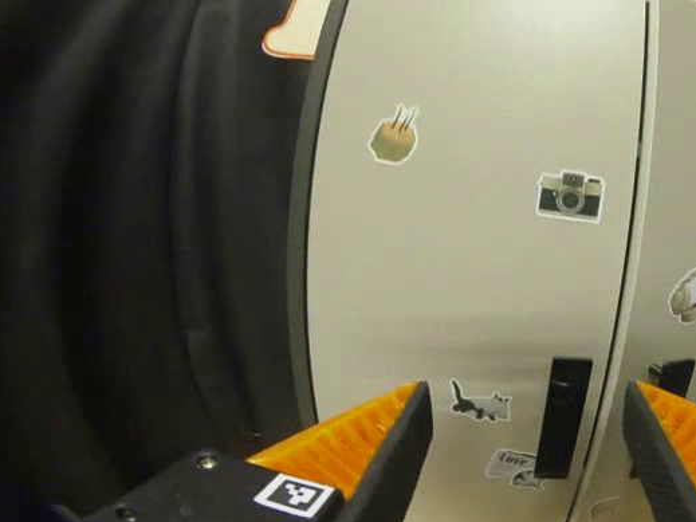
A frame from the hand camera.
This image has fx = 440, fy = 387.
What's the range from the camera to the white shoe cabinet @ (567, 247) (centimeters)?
approx. 25.6 cm
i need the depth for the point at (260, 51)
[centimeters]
approx. 63.5 cm
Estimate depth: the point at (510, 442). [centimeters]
approx. 30.1 cm
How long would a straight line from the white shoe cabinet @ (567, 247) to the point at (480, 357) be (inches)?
approx. 4.3 in
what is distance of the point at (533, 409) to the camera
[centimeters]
approx. 28.8 cm
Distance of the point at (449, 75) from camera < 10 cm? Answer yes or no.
no
